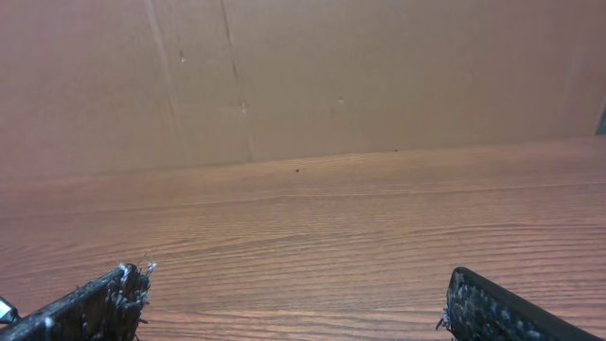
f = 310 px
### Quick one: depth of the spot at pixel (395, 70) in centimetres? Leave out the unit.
56.1

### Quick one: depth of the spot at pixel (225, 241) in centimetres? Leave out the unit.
42.2

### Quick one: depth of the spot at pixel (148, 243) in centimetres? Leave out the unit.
43.7

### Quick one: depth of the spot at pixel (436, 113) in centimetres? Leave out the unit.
58.8

